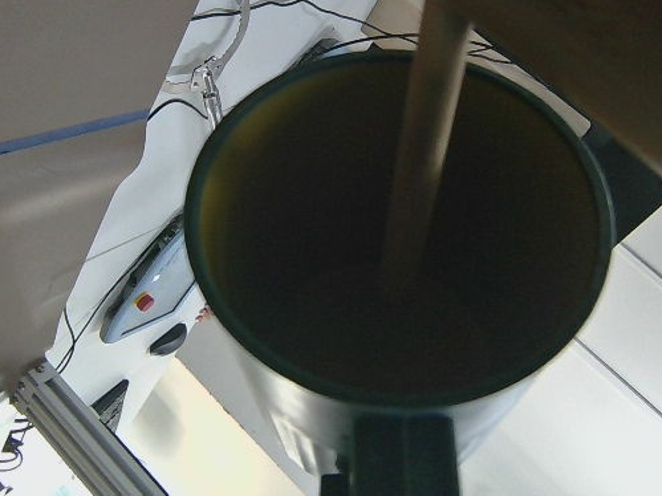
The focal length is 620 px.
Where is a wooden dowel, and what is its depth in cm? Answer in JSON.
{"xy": [435, 81], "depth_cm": 12.3}
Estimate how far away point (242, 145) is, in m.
0.127
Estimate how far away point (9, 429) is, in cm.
78.2
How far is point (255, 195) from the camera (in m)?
0.141
